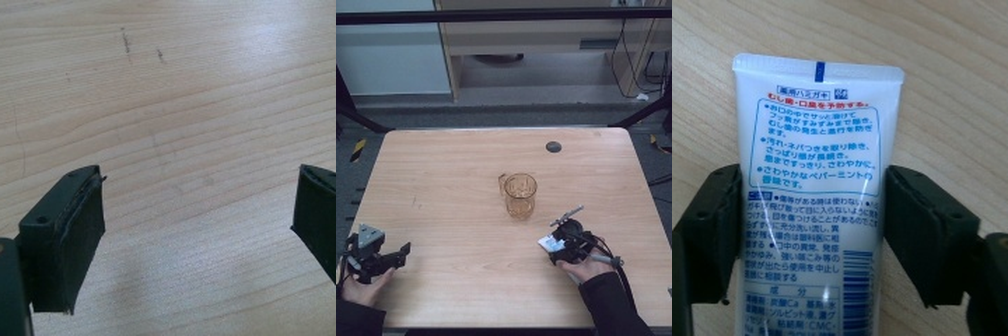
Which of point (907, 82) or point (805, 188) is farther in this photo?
point (907, 82)

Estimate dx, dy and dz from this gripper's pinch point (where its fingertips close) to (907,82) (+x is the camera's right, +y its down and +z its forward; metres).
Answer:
(0.036, -0.040, 0.011)

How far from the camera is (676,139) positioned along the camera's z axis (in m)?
0.106

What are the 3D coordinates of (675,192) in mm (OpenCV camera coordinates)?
(-61, 9, 104)

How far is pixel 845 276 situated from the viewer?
7.7 cm

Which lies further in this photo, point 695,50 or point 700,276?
point 695,50

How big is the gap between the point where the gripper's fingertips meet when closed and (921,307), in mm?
59

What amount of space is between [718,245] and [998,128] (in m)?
0.112

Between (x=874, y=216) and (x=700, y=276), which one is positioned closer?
(x=700, y=276)

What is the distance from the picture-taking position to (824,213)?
3.16 inches

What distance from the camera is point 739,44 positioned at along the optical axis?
0.114 m

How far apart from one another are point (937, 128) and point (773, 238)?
78 millimetres

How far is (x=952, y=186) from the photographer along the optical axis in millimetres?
122

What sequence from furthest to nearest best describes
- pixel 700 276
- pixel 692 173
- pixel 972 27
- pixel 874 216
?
pixel 972 27
pixel 692 173
pixel 874 216
pixel 700 276

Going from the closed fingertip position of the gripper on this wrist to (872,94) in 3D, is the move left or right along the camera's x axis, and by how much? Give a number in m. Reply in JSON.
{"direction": "right", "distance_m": 0.020}

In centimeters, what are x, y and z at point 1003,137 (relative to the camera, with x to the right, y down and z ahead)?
(6.1, -1.1, 12.7)

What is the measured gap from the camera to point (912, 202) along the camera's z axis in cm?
7.9

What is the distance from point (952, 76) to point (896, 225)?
71mm

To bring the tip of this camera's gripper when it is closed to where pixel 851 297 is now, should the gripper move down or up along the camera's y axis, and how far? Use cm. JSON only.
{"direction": "down", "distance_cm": 2.6}

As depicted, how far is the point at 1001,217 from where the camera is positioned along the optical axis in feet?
0.406

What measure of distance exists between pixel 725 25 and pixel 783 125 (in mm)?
59

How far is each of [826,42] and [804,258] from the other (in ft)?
0.276

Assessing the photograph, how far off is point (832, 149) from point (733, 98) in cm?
5.1

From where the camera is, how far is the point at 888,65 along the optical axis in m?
0.123

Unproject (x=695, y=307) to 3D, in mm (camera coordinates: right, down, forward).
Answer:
(-47, 46, 93)

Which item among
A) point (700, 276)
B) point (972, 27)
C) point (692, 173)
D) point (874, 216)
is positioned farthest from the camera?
point (972, 27)

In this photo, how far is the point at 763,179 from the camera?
0.080 meters
